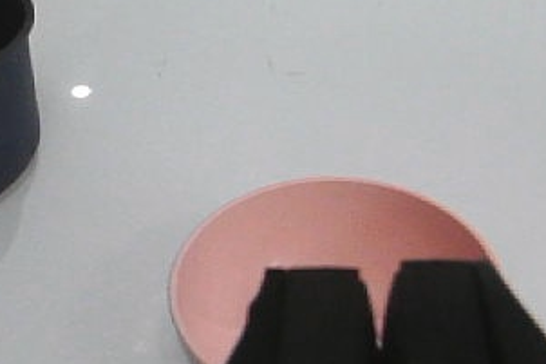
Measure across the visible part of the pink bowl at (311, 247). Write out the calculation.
Real size ≈ 13.6 cm
Edge pixels: (170, 301), (462, 222)
Apparent size = √((462 - 170)² + (301 - 222)²) = 302 px
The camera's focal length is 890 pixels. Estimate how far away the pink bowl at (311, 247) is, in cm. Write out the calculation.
Depth = focal length · real size / apparent size = 890 · 13.6 / 302 = 40.1 cm
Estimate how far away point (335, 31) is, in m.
0.684
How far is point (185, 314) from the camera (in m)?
0.356
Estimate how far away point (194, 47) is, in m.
0.647
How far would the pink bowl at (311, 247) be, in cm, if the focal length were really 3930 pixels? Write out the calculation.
Depth = focal length · real size / apparent size = 3930 · 13.6 / 302 = 177.0 cm
